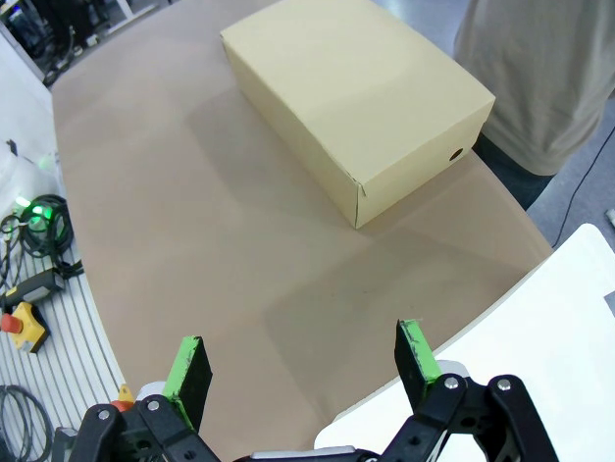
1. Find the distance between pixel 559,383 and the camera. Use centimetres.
Roughly 33.4 centimetres from the viewpoint.
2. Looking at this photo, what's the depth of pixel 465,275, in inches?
I'd estimate 16.4 inches.
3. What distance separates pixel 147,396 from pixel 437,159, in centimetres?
About 41.1 centimetres, straight-line.
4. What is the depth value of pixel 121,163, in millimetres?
The camera is 545 millimetres from pixel 121,163.
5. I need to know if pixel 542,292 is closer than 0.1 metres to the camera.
No.
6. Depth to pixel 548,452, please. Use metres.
Pixel 548,452 sits about 0.060 metres away.
